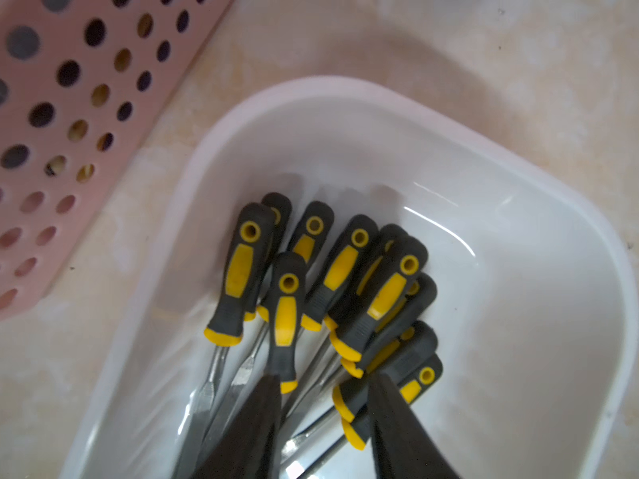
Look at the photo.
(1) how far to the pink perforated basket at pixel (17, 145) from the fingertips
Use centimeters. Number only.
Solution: 12.1
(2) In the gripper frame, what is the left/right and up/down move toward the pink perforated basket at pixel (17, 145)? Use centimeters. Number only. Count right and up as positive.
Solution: -9.3, 7.4
